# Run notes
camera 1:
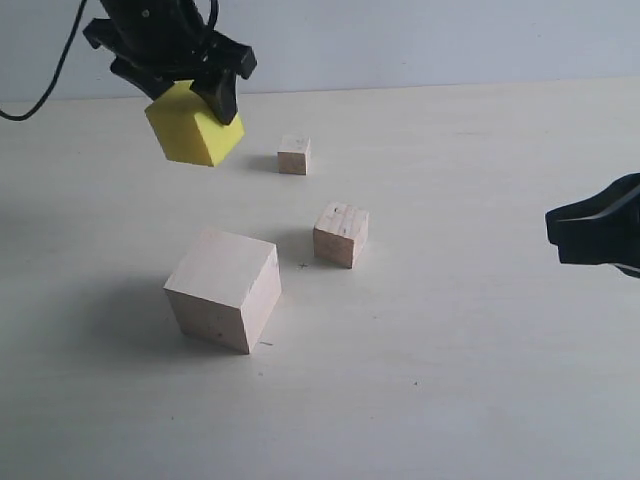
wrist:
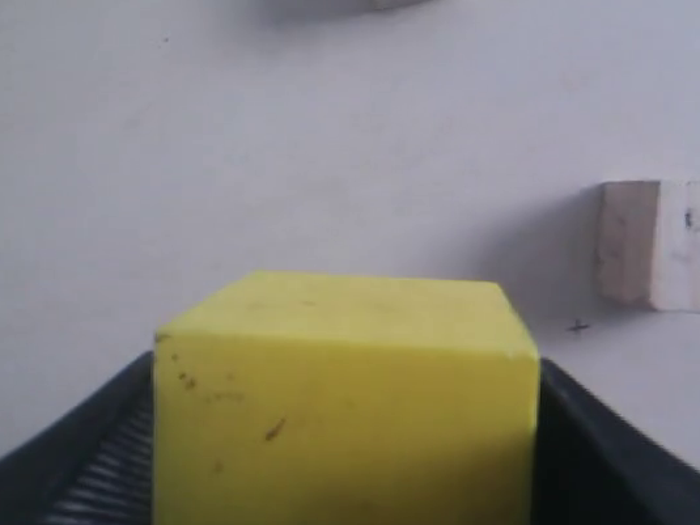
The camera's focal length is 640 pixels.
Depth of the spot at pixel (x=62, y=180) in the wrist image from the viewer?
Approximately 11.2 inches.
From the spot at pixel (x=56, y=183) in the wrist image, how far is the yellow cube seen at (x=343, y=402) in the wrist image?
9.4 inches or so.
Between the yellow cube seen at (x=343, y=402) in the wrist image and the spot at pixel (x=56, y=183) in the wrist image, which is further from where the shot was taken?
The spot at pixel (x=56, y=183) in the wrist image is further.
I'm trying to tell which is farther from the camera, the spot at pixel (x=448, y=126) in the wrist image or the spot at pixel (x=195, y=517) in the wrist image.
Farther: the spot at pixel (x=448, y=126) in the wrist image
